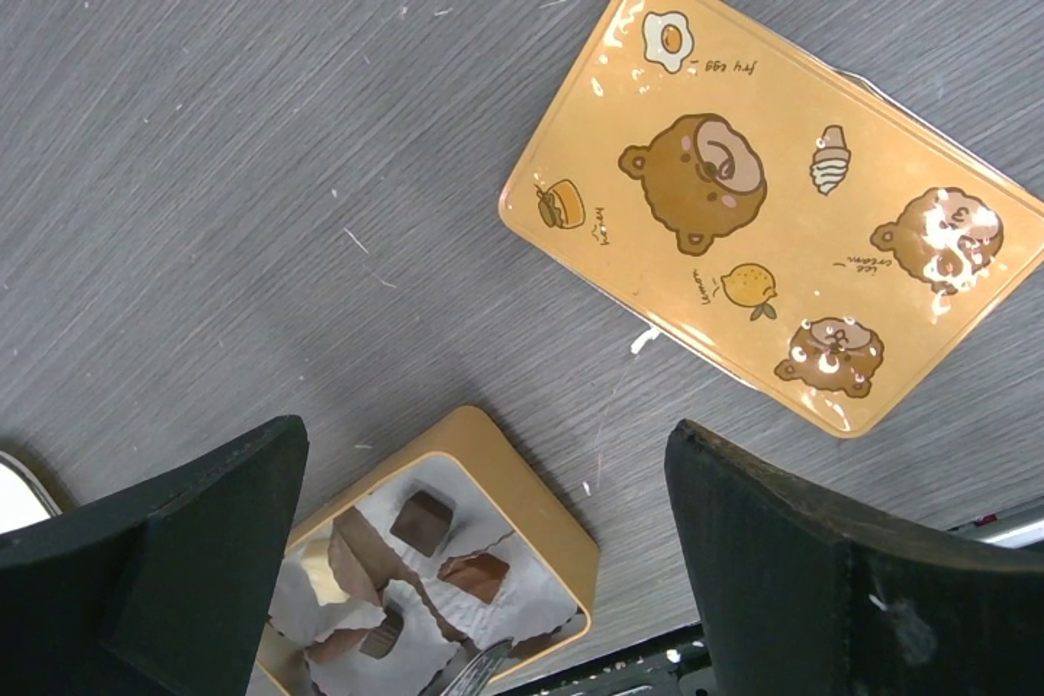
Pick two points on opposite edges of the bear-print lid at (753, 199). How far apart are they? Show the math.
Physical span ≈ 18.7 cm
Edge pixels: (570, 77), (961, 337)
Span in pixels = √((961 − 570)² + (337 − 77)²) = 470 px
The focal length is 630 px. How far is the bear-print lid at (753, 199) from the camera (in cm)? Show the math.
Distance = focal length × physical span / span in pixels = 630 × 18.7 / 470 = 25.1 cm
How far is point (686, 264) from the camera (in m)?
0.264
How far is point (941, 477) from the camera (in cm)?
27.9
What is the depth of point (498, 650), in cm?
33.1
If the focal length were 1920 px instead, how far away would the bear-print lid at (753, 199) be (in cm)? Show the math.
Distance = focal length × physical span / span in pixels = 1920 × 18.7 / 470 = 76.4 cm
